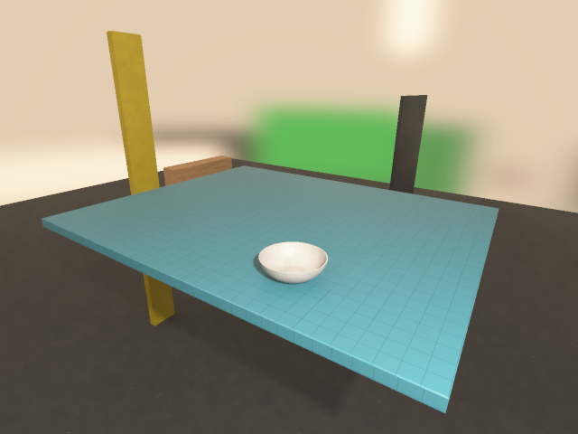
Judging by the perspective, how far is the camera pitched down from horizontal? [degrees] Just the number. 21
